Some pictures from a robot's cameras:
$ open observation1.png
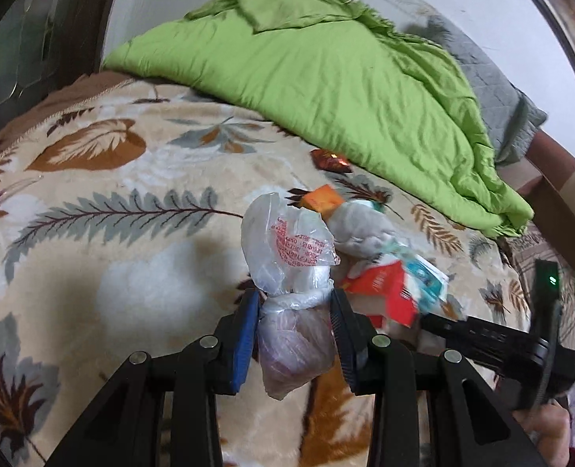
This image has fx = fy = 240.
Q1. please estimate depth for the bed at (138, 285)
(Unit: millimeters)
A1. 150 mm

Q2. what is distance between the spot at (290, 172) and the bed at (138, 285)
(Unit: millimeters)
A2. 244 mm

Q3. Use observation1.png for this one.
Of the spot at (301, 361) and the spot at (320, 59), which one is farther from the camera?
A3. the spot at (320, 59)

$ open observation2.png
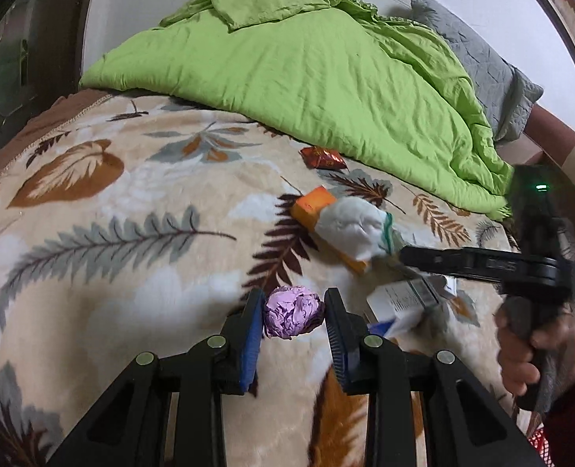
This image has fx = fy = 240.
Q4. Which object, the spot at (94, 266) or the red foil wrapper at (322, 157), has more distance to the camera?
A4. the red foil wrapper at (322, 157)

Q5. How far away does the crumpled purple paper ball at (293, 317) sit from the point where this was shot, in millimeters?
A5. 102 mm

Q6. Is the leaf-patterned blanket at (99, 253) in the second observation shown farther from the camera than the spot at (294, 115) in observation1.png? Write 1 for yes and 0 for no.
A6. 0

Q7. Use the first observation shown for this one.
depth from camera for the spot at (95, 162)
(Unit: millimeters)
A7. 199 mm

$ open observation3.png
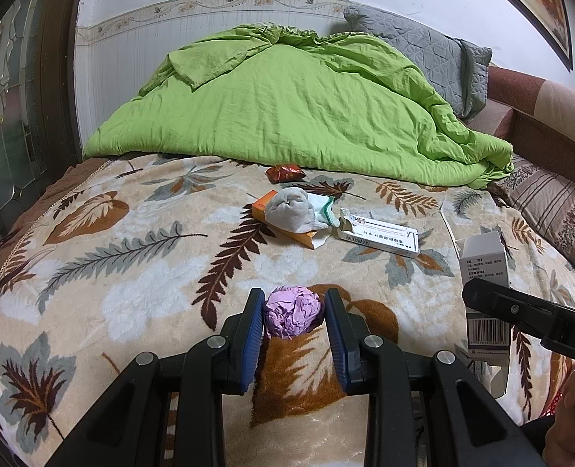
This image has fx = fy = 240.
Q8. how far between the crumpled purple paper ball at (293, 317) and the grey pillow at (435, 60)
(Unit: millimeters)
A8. 1039 mm

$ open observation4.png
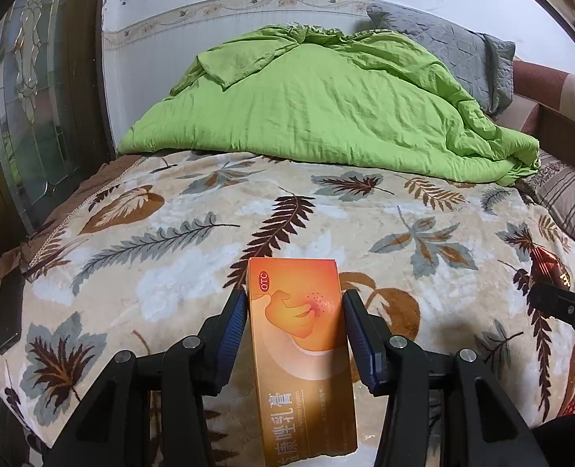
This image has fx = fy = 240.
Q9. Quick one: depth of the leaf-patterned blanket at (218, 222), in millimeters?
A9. 314 mm

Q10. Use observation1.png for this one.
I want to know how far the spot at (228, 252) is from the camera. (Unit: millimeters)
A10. 202 mm

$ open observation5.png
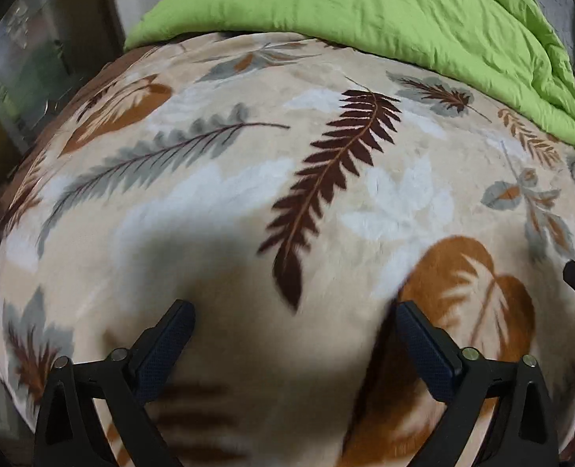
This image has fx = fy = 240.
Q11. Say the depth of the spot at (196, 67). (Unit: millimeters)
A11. 274 mm

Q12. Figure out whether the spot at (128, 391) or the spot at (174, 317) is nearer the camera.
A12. the spot at (128, 391)

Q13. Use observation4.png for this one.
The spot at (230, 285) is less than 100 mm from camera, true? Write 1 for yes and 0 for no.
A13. 0

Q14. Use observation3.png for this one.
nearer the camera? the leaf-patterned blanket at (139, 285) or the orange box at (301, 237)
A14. the leaf-patterned blanket

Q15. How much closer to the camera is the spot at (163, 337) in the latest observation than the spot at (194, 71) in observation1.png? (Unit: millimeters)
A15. 284 mm

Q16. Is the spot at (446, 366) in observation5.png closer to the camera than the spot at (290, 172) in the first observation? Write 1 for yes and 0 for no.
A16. 1

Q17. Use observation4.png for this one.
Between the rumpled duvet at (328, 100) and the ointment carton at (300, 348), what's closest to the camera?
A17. the ointment carton

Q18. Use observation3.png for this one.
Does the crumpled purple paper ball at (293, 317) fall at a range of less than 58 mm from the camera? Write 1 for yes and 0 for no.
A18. 0

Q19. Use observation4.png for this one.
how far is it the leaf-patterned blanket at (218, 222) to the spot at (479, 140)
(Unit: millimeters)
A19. 720 mm

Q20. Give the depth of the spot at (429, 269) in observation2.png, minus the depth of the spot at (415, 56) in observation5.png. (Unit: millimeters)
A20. -59 mm

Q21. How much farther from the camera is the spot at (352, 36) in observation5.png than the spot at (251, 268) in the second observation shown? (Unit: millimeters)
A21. 51 mm

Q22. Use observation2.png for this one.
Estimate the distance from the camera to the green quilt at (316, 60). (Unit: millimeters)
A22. 389 mm

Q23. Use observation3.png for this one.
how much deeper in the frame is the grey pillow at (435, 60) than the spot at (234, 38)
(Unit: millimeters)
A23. 85 mm

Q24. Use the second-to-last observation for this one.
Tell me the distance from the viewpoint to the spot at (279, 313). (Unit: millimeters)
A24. 103 mm

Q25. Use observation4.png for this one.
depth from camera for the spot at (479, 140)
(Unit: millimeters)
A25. 500 mm

